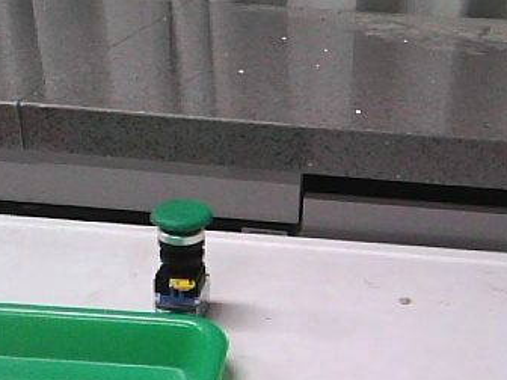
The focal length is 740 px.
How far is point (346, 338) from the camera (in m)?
0.480
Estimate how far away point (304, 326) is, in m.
0.491
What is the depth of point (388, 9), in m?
1.166
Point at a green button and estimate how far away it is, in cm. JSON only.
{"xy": [177, 216], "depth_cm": 45.5}
